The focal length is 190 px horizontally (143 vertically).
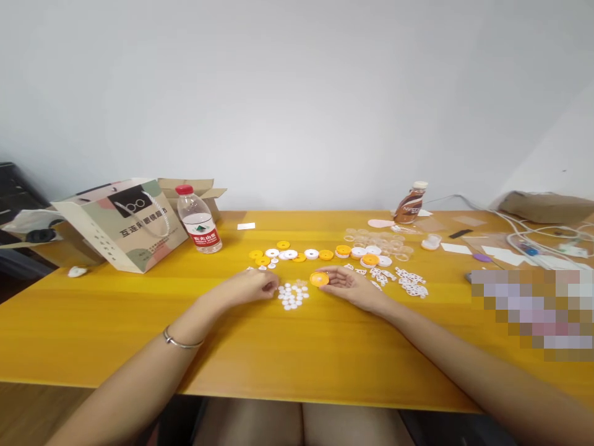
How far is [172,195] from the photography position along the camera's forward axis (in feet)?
1.548

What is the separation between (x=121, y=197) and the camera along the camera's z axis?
344mm

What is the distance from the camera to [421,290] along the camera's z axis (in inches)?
15.07

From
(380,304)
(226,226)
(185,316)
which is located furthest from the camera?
(226,226)

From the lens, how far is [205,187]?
0.595 metres

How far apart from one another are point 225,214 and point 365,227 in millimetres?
487

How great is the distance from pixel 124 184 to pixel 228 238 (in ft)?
0.954

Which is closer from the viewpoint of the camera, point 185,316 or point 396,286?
point 185,316

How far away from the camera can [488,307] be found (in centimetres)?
36.4

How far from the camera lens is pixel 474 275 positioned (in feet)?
1.401

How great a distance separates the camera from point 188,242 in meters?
0.522

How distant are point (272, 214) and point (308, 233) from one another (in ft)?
0.599

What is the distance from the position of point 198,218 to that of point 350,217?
486 mm

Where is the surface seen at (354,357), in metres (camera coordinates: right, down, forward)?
(0.076, 0.241, 0.270)

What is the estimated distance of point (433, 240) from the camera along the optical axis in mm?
496

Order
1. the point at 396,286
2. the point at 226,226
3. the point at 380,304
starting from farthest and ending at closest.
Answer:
the point at 226,226, the point at 396,286, the point at 380,304

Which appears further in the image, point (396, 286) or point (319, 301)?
point (396, 286)

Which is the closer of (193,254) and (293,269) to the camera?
(293,269)

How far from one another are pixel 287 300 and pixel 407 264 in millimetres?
287

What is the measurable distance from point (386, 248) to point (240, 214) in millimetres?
477

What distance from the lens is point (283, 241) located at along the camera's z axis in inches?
20.65

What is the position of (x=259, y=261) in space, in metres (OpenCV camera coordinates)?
(-0.090, 0.121, 0.452)

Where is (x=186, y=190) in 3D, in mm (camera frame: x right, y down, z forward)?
(-226, -87, 381)
